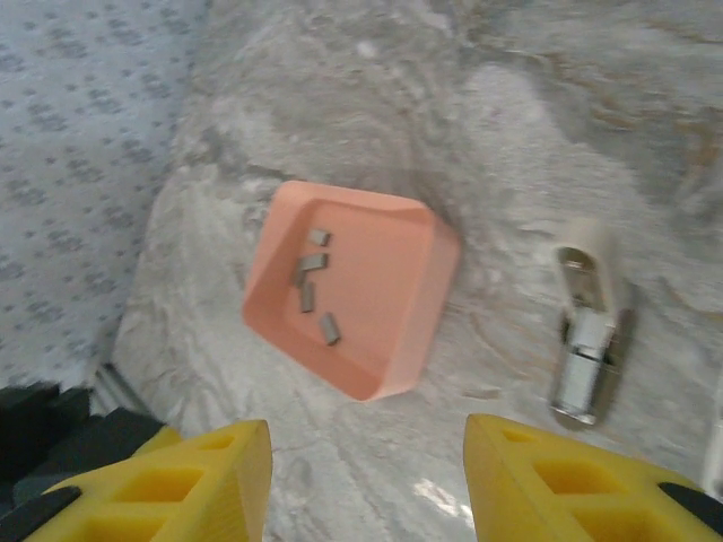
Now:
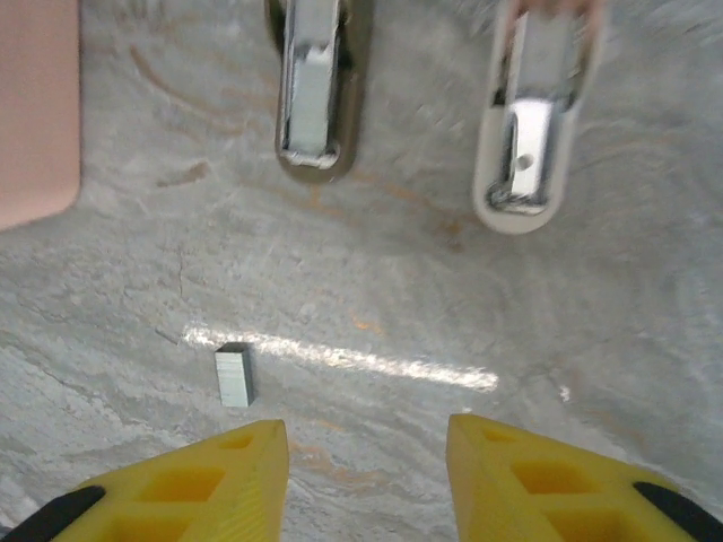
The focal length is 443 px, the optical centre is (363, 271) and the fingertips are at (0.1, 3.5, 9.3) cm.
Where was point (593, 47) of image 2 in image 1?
out of view
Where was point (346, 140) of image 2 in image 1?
[599, 407]
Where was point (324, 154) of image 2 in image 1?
[584, 413]
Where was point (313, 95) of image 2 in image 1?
[580, 375]
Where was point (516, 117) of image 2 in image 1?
out of view
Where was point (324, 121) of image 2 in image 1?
[585, 392]
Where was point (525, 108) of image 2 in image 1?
out of view
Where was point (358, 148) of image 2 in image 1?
[609, 413]
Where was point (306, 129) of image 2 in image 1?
[573, 394]
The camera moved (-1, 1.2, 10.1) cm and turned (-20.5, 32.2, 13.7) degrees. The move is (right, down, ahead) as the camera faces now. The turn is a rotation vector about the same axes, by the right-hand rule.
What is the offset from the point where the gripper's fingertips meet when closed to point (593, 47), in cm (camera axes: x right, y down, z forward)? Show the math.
Match in image 1: out of view, so can't triangulate
Estimated depth ≈ 11.3 cm
Right of the camera ≈ 6.0 cm
Down from the camera ≈ -5.8 cm
Offset = (right, down, depth) − fingertips = (6.0, -5.8, 11.3) − (0.1, 3.5, 9.3) = (5.9, -9.3, 2.0) cm
Between the fingers? no
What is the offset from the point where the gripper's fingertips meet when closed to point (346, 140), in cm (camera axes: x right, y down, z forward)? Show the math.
Match in image 1: (599, 407)
Lens distortion: small
Corrected for the turn = (599, 407) rotated by (20.5, -32.2, -13.7) degrees = (332, 213)
Parallax in y = 213 − 140 = 73 px
Pixels from centre = 213 − 271 = -58 px
Depth = (focal length × move down − pixels from centre × move ahead) ÷ parallax = (443 × 1.2 − (-58) × 10.1) ÷ 73 = (531.6 − (-585.8)) ÷ 73 = 1117.4 ÷ 73 = 15.3 cm
Right of the camera = (x − centre x) × depth ÷ focal length = (346 − 363) × 15.3 ÷ 443 = -0.6 cm
Down from the camera = (y − centre y) × depth ÷ focal length = (140 − 271) × 15.3 ÷ 443 = -4.5 cm
Offset = (right, down, depth) − fingertips = (-0.6, -4.5, 15.3) − (0.1, 3.5, 9.3) = (-0.7, -8.0, 6.0) cm
Between the fingers? no
